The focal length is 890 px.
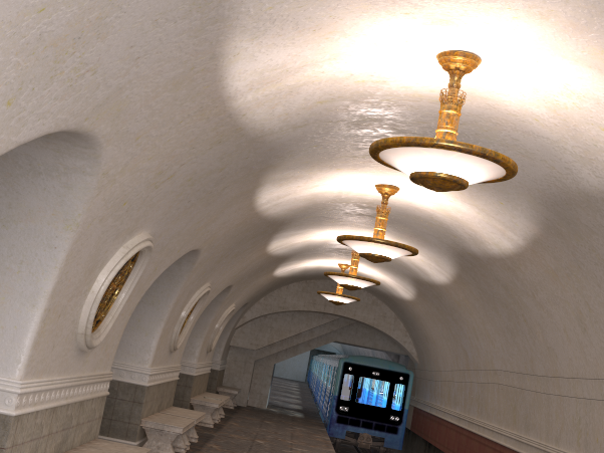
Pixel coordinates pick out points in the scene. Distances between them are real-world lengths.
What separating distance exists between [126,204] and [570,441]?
7036 mm

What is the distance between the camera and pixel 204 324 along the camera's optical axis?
18402mm

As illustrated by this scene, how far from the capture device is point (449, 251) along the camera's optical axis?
13584 mm

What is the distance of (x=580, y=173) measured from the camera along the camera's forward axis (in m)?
7.55

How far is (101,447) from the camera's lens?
29.6 feet

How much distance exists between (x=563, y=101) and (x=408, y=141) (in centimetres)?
144

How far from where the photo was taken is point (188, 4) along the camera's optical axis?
4546mm

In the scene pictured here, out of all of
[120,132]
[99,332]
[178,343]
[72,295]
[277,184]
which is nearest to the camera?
[120,132]

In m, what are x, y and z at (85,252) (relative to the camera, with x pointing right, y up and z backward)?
(-1.70, -0.20, -6.92)

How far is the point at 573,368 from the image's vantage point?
11112mm

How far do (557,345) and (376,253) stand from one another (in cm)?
280

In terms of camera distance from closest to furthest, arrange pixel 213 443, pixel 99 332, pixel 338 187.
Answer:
1. pixel 99 332
2. pixel 338 187
3. pixel 213 443

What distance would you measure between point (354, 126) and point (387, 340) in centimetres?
1989

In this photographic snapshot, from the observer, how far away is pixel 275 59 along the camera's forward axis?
5.94 meters

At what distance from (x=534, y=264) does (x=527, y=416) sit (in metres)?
3.70

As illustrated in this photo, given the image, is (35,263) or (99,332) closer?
(35,263)

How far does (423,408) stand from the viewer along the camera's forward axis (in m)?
23.7

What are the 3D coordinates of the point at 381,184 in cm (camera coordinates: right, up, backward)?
(97, 51, -1087)

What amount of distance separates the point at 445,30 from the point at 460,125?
83.7 inches

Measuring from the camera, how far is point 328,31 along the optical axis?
5.67 metres

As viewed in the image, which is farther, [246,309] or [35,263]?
[246,309]

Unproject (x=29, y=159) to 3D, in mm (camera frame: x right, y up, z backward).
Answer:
(-1836, 453, -5933)

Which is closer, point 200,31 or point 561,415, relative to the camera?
point 200,31
